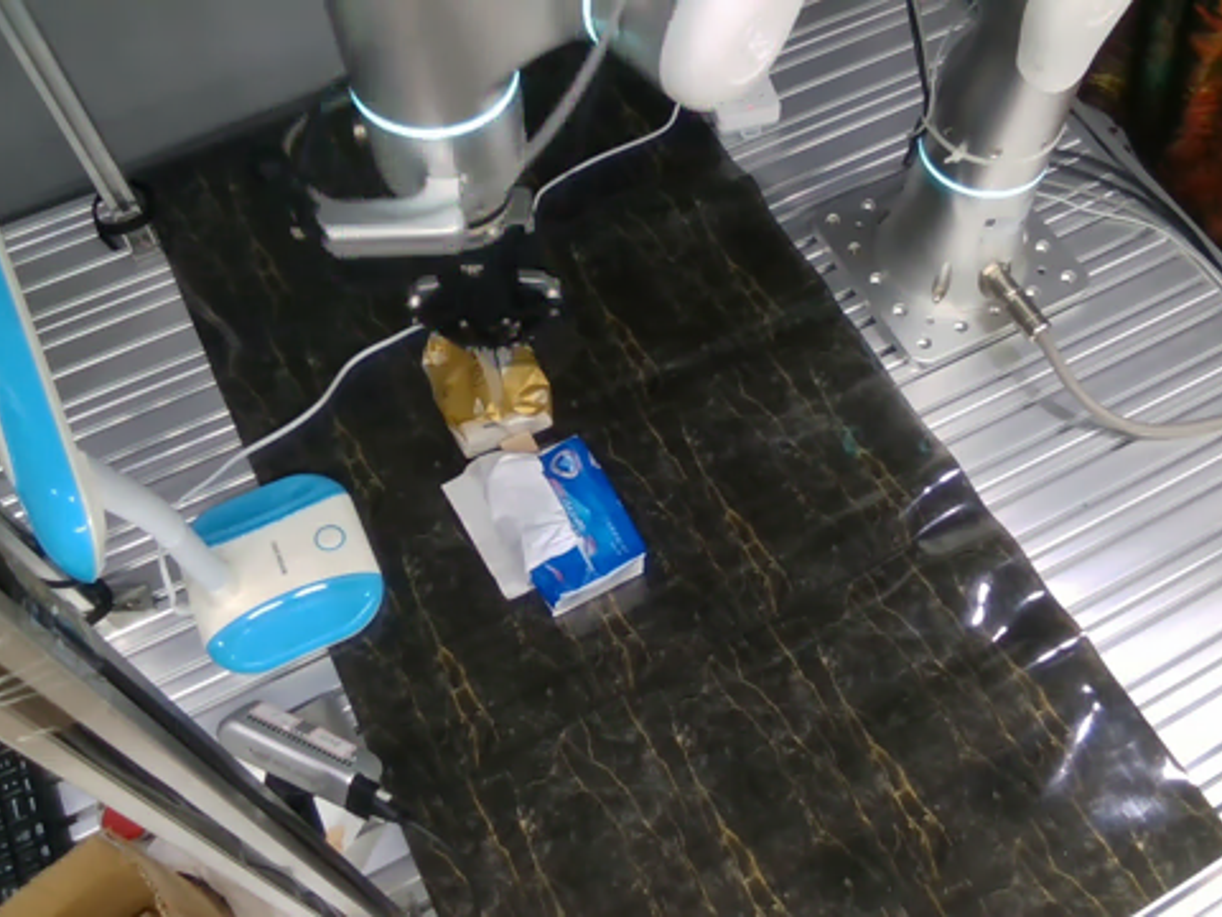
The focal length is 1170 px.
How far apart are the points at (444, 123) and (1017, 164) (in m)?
0.584
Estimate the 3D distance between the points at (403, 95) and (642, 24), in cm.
14.1
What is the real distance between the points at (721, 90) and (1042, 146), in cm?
50.2
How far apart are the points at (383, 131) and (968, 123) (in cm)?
54.8
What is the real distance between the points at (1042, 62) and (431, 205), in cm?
51.7
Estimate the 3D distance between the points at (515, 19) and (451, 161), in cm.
10.1
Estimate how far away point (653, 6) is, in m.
0.620
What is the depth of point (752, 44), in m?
0.641
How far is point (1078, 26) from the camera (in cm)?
91.5
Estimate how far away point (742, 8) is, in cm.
61.5
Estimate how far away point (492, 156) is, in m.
0.720
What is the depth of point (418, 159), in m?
0.703
